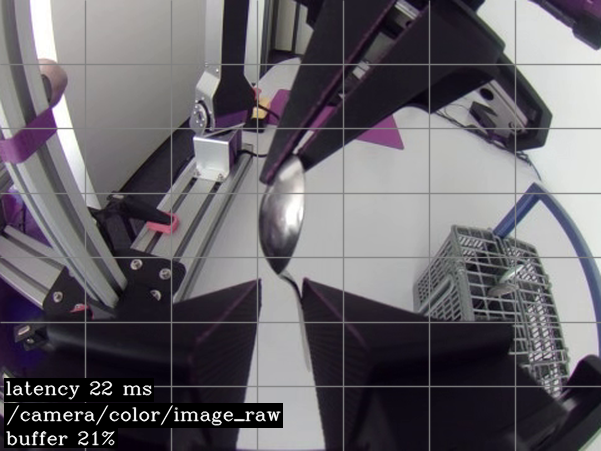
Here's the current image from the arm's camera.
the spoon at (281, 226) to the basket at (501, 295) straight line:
0.25 m
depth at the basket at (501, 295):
0.22 m
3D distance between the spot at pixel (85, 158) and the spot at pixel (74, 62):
0.50 m
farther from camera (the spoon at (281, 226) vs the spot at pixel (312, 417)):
The spot at pixel (312, 417)
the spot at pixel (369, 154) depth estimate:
0.60 m
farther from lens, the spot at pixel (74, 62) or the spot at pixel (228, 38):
The spot at pixel (74, 62)
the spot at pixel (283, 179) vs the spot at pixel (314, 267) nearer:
The spot at pixel (283, 179)
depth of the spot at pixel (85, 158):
1.11 m
